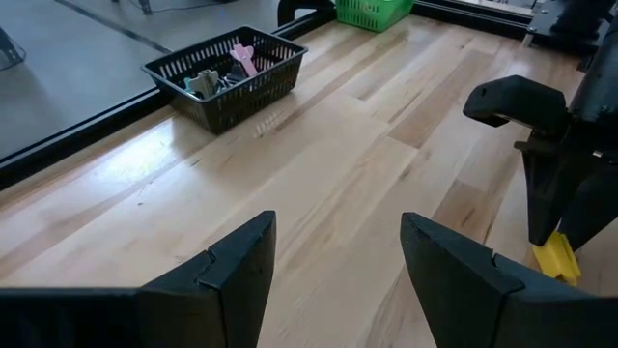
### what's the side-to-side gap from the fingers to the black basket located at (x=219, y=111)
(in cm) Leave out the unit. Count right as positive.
-10.2

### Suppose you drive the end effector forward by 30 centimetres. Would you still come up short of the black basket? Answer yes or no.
No

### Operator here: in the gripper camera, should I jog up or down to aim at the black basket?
up

